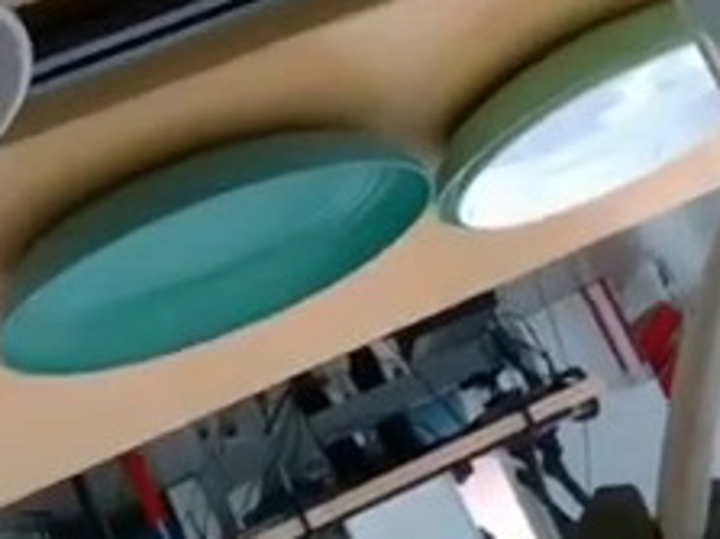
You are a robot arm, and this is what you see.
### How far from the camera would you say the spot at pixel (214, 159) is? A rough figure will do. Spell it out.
fifty-one centimetres

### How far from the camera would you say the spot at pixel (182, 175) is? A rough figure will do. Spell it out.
fifty-one centimetres

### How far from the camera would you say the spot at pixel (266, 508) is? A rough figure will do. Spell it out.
three hundred two centimetres

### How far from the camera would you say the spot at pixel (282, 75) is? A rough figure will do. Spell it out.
forty-nine centimetres

